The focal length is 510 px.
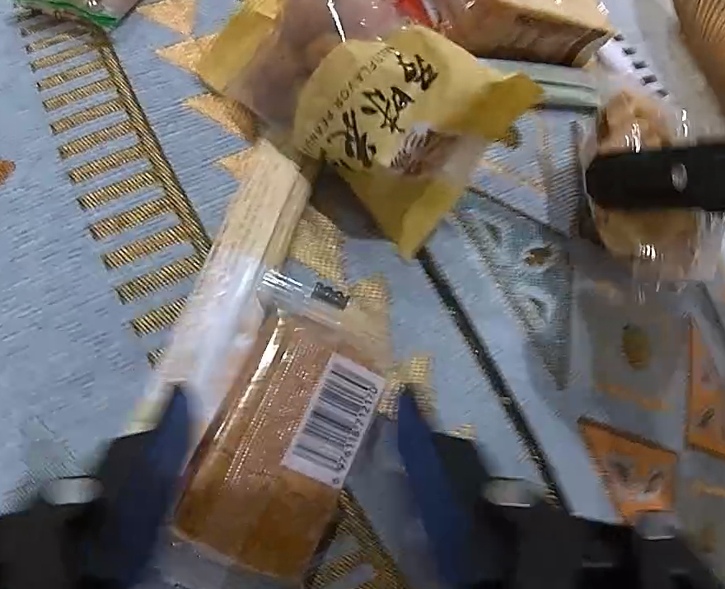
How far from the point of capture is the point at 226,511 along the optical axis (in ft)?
0.360

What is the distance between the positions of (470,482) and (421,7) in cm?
15.9

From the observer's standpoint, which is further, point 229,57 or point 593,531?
point 229,57

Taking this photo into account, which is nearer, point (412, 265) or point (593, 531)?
point (593, 531)

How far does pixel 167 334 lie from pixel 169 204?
0.129 feet

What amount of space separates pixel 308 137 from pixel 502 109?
57 mm

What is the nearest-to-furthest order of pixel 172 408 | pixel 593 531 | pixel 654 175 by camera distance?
1. pixel 593 531
2. pixel 172 408
3. pixel 654 175

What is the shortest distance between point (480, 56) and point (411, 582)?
0.653 feet

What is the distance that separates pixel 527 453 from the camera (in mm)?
152

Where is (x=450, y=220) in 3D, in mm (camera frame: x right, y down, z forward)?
(30, -25, 168)

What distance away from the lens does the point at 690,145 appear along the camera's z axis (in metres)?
0.115

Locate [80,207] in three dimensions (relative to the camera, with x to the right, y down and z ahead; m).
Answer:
(-0.082, -0.025, 0.131)

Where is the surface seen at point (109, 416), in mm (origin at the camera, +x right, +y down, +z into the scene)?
(-65, 33, 118)

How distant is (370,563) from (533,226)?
0.127 m

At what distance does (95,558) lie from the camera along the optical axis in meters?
0.063

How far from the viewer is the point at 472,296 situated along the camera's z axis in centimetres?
16.2

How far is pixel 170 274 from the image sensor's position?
0.134 m

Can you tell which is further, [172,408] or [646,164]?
[646,164]

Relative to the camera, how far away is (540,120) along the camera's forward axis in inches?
7.89

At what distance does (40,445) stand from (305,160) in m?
0.114

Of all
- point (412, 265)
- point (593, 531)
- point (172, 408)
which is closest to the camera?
point (593, 531)

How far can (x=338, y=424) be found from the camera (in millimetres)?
123

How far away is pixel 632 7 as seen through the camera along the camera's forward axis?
0.912 ft
